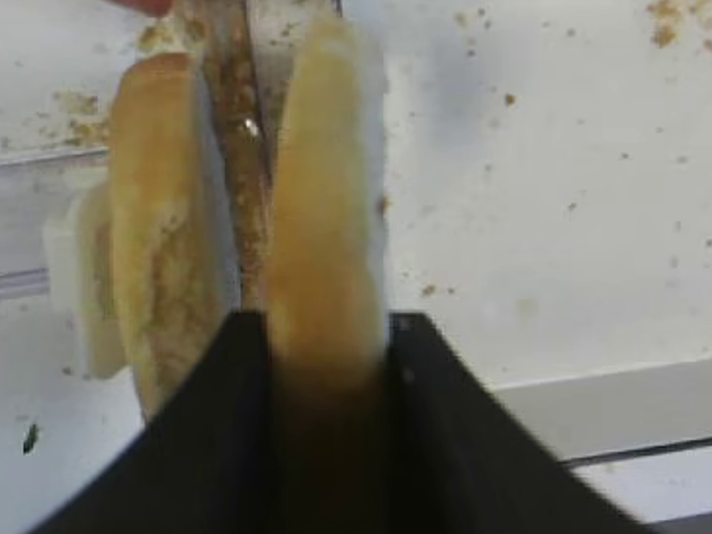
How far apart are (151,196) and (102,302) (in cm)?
3.7

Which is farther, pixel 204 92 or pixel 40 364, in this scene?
pixel 40 364

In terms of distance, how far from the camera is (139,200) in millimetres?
156

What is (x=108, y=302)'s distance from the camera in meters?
0.18

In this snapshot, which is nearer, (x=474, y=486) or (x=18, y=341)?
(x=474, y=486)

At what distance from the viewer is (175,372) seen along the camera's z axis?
16.4 centimetres

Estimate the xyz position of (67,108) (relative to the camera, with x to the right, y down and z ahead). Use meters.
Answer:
(-0.070, -0.038, 0.227)

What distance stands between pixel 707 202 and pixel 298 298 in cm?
18.0

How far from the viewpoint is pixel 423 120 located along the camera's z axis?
0.778 feet

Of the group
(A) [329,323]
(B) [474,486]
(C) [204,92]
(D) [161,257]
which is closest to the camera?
(B) [474,486]

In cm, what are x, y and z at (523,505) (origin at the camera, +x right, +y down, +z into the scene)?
(1.3, 1.8, 7.7)

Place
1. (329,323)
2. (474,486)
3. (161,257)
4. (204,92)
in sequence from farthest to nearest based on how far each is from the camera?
1. (204,92)
2. (161,257)
3. (329,323)
4. (474,486)

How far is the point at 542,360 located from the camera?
26.5 cm

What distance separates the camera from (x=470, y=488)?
3.12 inches

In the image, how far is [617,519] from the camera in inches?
2.98

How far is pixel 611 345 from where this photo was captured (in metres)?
0.27

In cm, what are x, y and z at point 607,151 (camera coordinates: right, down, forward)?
(6.4, -3.0, 24.6)

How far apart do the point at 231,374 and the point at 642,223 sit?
0.18 meters

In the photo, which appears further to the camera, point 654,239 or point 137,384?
point 654,239

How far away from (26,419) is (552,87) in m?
0.16

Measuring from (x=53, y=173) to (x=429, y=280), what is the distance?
0.10 m

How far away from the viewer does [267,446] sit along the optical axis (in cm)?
10.4

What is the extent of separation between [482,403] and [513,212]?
0.16 meters
